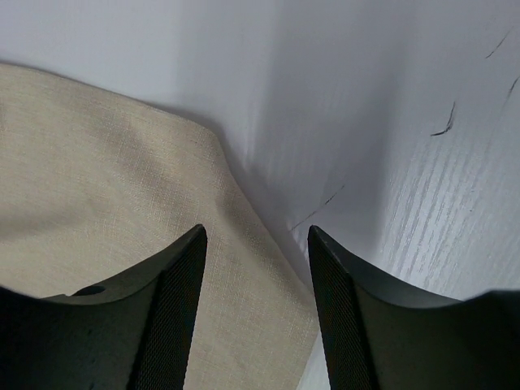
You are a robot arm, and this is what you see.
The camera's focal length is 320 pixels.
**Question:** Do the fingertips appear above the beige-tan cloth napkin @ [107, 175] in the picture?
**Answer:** No.

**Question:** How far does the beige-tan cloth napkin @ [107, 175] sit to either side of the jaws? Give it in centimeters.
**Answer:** About 9.2 cm to the left, I think.

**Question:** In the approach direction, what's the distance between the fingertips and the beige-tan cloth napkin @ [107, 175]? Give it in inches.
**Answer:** Close to 2.1 in.

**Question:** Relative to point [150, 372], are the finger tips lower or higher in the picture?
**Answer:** The finger tips are higher in the picture.

